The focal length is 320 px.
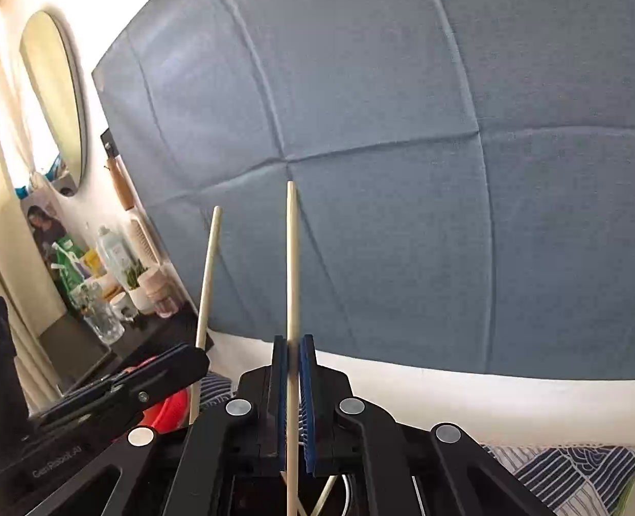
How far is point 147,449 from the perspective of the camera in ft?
0.187

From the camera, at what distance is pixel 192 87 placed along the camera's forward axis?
1.132ft

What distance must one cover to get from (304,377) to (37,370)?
1.176 m

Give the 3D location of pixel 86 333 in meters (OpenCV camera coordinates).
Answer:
(-0.634, 0.209, 0.682)

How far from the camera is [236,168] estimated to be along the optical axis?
15.09 inches

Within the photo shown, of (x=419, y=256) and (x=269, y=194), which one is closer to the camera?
(x=419, y=256)

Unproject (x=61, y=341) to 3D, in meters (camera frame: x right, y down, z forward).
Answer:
(-0.779, 0.255, 0.705)

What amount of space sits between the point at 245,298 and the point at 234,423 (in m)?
0.472

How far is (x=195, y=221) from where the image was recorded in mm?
490

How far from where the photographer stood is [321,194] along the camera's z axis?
345 millimetres

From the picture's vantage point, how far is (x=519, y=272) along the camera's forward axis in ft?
0.892

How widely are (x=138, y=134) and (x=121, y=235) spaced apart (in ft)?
1.055

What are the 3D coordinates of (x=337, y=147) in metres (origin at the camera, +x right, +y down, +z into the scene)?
(0.022, -0.111, 0.305)

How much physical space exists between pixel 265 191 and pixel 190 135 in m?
0.143

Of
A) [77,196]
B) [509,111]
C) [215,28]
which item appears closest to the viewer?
[509,111]

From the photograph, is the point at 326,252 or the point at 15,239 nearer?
the point at 326,252

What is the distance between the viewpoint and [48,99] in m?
0.670

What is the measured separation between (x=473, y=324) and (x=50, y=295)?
4.131 ft

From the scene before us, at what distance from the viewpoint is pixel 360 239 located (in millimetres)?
350

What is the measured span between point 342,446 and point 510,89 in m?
0.273

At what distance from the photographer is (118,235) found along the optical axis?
66.4 centimetres

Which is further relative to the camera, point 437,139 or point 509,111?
point 437,139

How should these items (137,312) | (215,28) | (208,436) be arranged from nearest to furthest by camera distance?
1. (208,436)
2. (215,28)
3. (137,312)
